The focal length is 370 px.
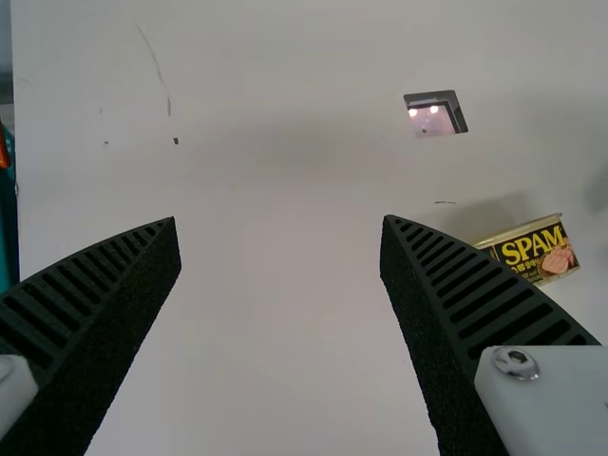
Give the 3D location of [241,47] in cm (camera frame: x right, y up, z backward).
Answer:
(-6.2, 17.4, -36.6)

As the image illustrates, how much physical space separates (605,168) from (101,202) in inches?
19.97

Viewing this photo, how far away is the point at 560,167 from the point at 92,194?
1.499 feet

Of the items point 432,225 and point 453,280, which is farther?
point 432,225

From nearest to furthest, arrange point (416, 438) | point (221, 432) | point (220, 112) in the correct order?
point (221, 432) → point (416, 438) → point (220, 112)

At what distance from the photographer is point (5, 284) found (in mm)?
295

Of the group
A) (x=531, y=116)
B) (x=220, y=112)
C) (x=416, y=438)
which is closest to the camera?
(x=416, y=438)

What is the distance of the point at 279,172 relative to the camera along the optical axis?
33.7 centimetres

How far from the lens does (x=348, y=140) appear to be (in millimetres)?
358

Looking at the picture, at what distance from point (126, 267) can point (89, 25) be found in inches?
13.80

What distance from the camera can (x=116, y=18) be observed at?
1.153 ft

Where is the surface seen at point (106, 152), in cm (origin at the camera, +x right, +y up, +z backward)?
(-16.9, 6.0, -31.5)

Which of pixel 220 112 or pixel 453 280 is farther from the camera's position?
pixel 220 112

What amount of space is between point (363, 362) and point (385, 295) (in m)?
0.058

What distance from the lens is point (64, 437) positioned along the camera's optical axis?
0.071 metres

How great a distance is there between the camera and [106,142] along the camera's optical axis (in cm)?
31.7

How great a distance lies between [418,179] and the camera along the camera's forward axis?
14.13 inches

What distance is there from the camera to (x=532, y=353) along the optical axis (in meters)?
0.067

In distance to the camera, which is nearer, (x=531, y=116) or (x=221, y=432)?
(x=221, y=432)

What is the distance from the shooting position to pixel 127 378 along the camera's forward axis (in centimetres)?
27.2

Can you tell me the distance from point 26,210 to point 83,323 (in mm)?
275

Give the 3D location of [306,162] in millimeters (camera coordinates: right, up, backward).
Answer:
(2, 55, -344)

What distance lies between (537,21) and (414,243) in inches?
19.20
